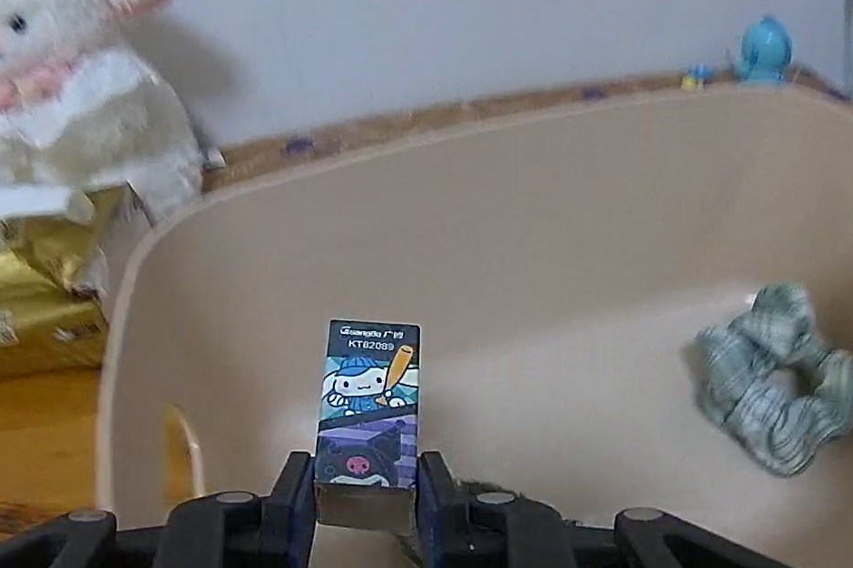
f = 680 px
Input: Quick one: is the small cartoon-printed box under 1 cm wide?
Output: no
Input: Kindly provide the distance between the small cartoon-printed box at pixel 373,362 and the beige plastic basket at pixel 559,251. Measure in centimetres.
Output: 14.5 cm
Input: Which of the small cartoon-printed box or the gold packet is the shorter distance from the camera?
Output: the small cartoon-printed box
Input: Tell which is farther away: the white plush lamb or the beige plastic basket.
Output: the white plush lamb
